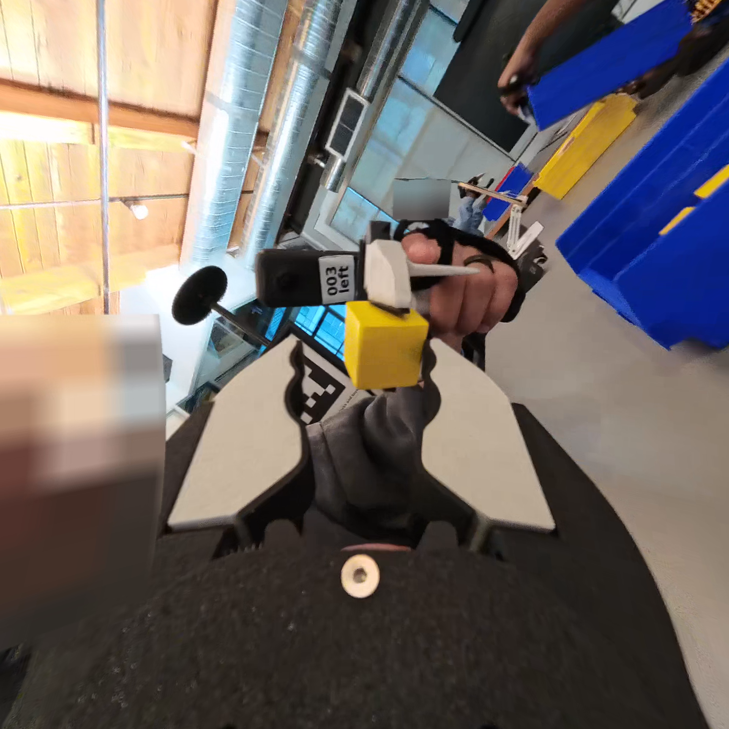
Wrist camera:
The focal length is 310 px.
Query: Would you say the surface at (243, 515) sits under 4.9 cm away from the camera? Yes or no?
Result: no
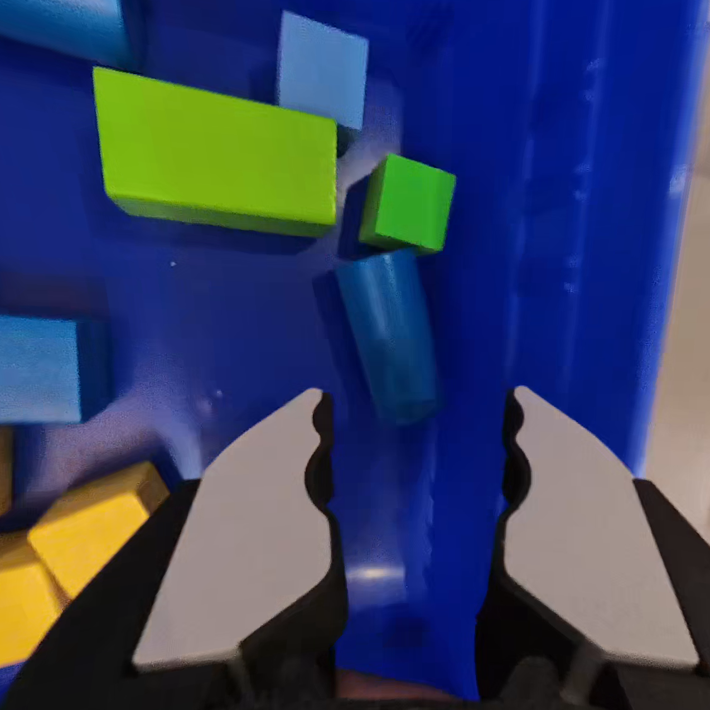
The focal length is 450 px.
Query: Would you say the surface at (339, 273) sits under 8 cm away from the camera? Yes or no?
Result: no
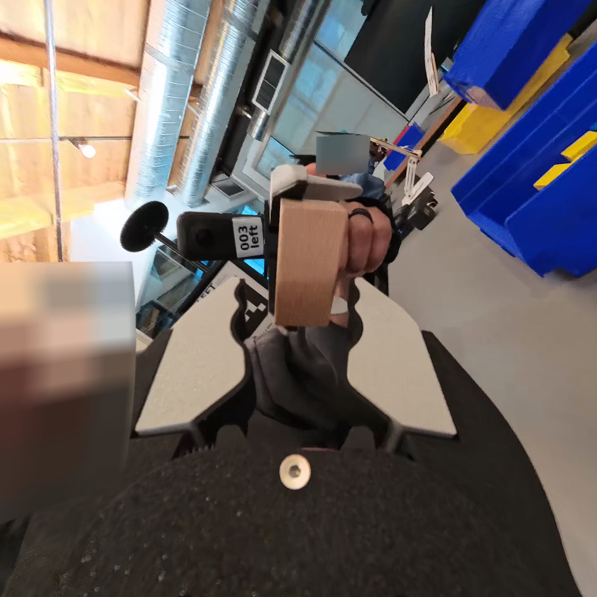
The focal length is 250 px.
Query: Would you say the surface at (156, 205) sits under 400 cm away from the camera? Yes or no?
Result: yes
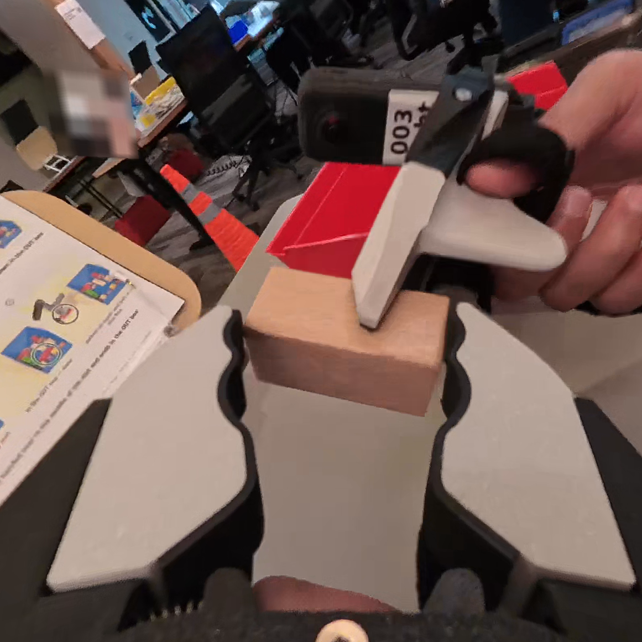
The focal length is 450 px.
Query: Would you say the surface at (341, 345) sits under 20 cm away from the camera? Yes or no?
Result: yes
